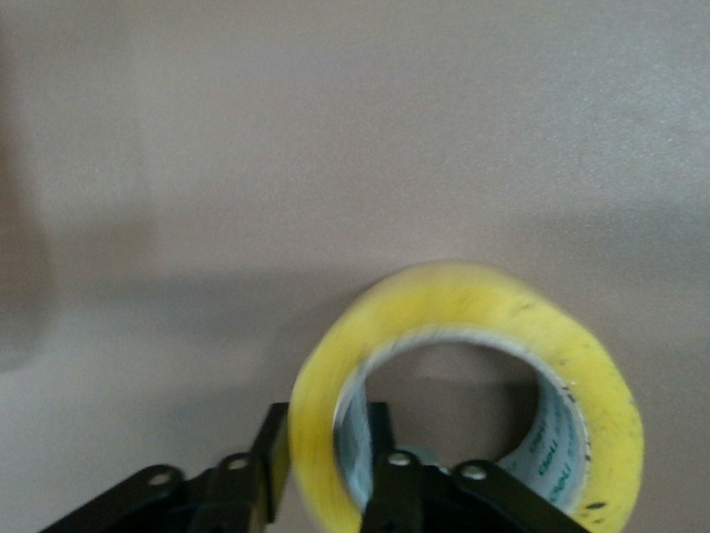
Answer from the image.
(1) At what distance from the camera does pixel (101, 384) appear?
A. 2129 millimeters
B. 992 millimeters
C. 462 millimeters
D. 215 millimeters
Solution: D.
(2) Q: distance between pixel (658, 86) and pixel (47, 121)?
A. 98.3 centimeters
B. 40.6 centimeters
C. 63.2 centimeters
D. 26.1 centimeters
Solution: D.
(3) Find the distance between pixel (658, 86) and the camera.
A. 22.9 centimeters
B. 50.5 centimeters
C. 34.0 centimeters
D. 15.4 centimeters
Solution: D.
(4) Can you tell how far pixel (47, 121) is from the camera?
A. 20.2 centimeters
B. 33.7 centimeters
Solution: A.
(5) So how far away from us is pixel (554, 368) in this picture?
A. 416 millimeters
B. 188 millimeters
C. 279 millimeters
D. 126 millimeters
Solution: D.
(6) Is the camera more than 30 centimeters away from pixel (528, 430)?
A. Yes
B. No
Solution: B.
